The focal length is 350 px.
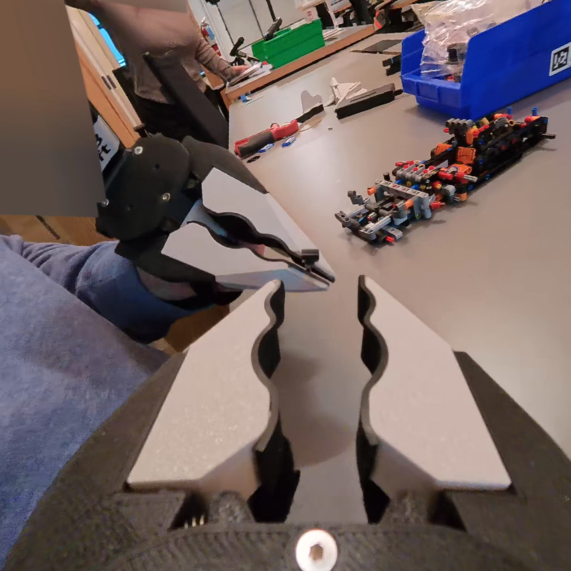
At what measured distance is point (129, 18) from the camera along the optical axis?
149.1 cm

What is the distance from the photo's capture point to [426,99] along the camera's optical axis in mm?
583

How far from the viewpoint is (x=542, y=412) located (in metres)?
0.17

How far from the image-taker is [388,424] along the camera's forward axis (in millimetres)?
69

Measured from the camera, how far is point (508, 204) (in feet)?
1.05

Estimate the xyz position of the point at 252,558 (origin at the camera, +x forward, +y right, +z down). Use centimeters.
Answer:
(4.6, -0.4, 3.9)

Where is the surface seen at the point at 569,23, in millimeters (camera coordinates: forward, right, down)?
(432, 364, -329)

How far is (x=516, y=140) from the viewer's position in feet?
1.20

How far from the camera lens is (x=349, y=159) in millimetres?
579

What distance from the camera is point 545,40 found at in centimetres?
44.0

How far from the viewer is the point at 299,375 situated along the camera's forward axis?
0.876 feet

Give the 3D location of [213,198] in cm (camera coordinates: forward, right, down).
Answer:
(22.0, -4.1, -5.0)
